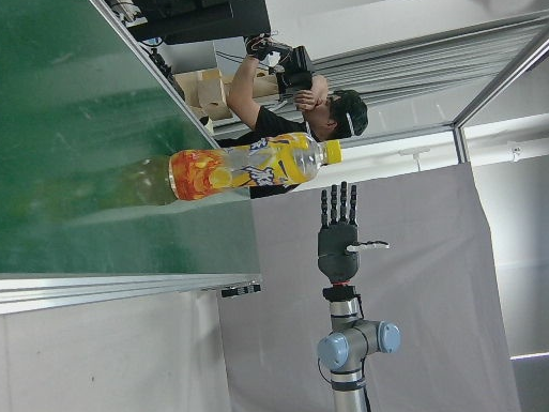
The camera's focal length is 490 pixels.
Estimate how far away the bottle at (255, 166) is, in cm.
68.1
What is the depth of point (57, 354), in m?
0.681
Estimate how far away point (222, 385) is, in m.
1.566
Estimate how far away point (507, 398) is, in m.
1.549
